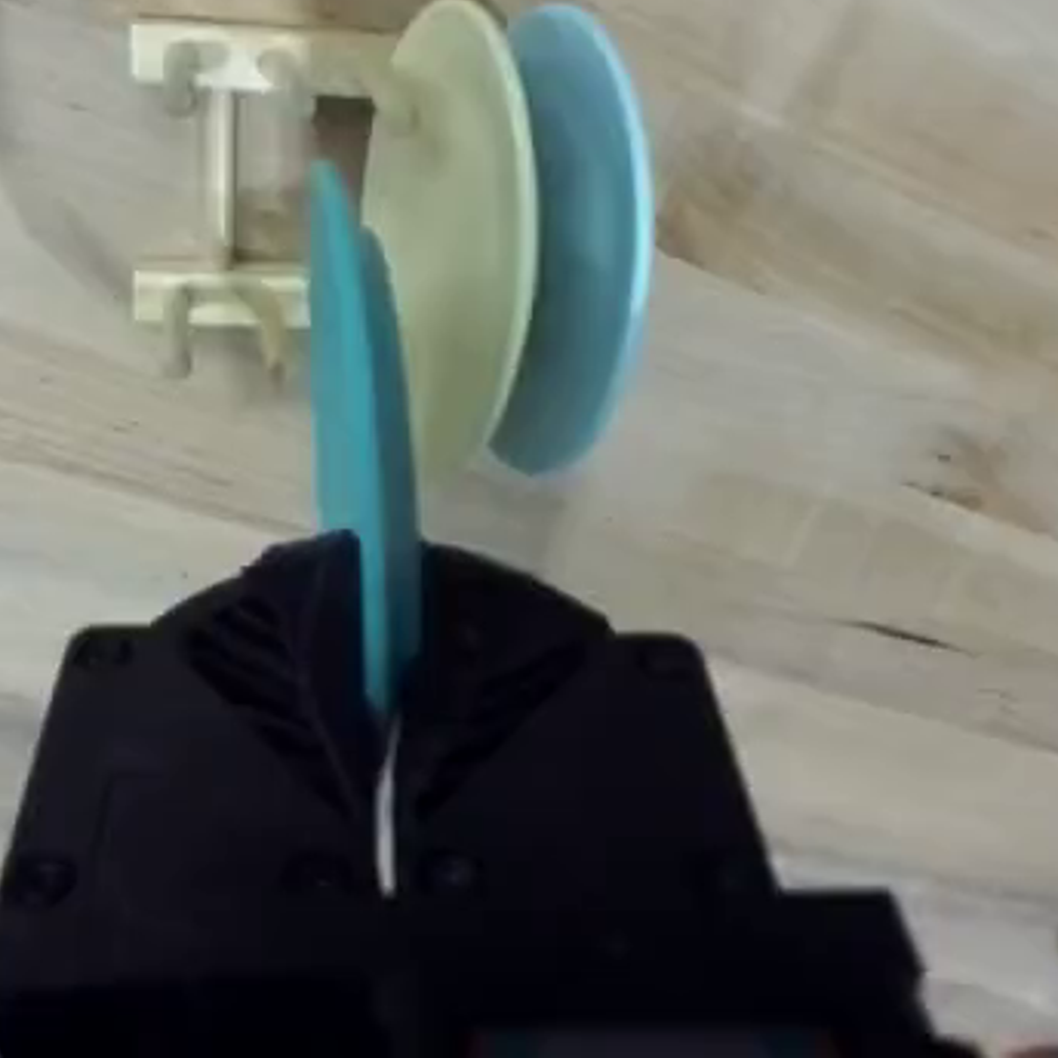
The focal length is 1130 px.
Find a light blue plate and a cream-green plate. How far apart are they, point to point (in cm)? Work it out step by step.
Light blue plate: at (585, 229), depth ≈ 25.0 cm
Cream-green plate: at (459, 213), depth ≈ 25.7 cm
Gap in the image plane ≈ 2.8 cm
Depth gap = 25.7 − 25.0 = 0.7 cm
Total distance = √(gap in the image plane² + depth gap²) = √(2.8² + 0.7²) = 2.9 cm
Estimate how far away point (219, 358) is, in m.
0.355
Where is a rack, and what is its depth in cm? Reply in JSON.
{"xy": [213, 189], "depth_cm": 32.4}
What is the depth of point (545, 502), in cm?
39.7
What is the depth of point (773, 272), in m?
0.367
